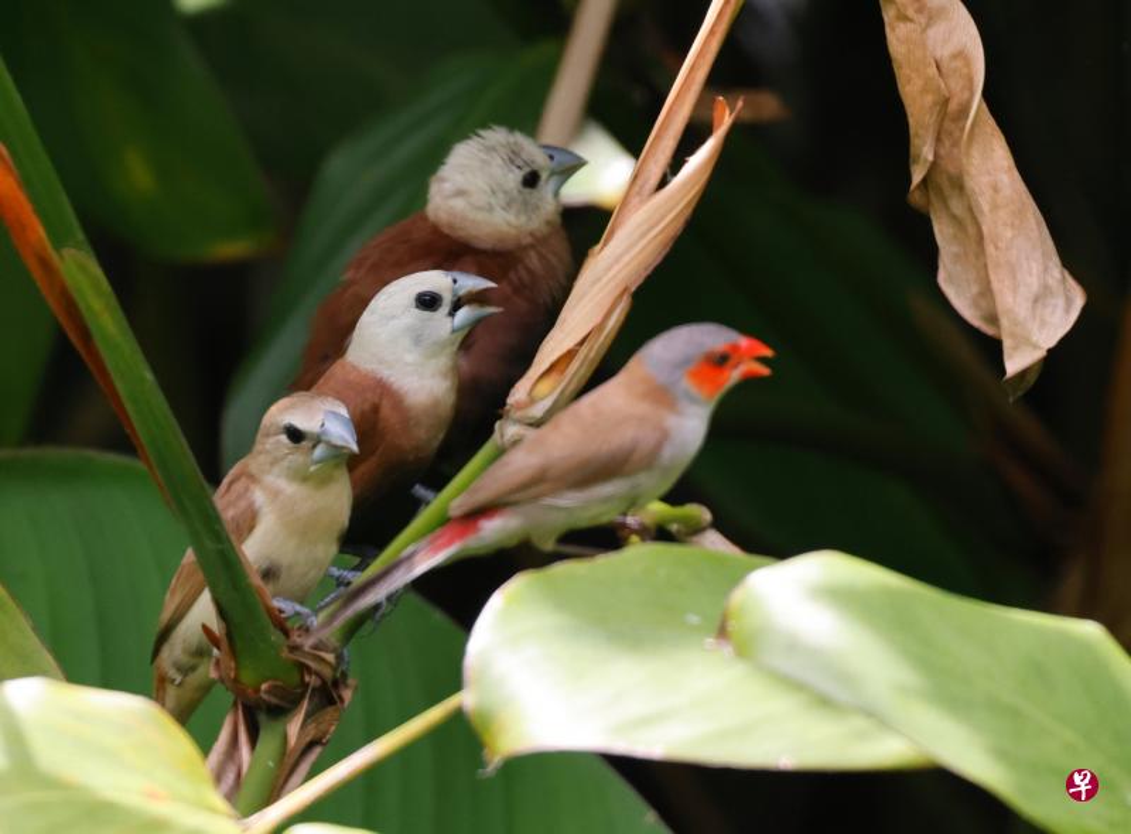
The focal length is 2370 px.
Looking at this photo, what's the depth of the green plant stalk at (180, 478)?
(A) 89.6 cm
(B) 41.9 cm
Answer:
(B) 41.9 cm
Judge whether the dried plant sheath at (612, 283) lies more than 27 cm away from the camera.
(A) Yes
(B) No
Answer:
(A) Yes
From this vantage point, how far off is the large green leaf at (646, 672)?
(A) 18.1 cm
(B) 39.1 cm
Answer:
(B) 39.1 cm
How far is the dried plant sheath at (612, 283) located from the bird at (583, 458)?
(A) 6.2 cm
(B) 0.8 cm
(C) 3.2 cm
(D) 1.6 cm
Answer:
(C) 3.2 cm
Between the large green leaf at (646, 672) and the green plant stalk at (180, 478), what's the distance?
(A) 9.1 cm
(B) 5.5 cm
Answer:
(A) 9.1 cm
From where this photo was taken, how far away is the bird at (583, 458)?
(A) 21.9 cm
(B) 11.8 cm
(C) 40.7 cm
Answer:
(C) 40.7 cm
Need the closer of the spot at pixel (286, 516) and the spot at pixel (707, 693) to the camera.
(A) the spot at pixel (707, 693)
(B) the spot at pixel (286, 516)
Answer:
(A) the spot at pixel (707, 693)
the camera and the spot at pixel (489, 488) less than 60 cm apart?
(A) Yes
(B) No
Answer:
(A) Yes
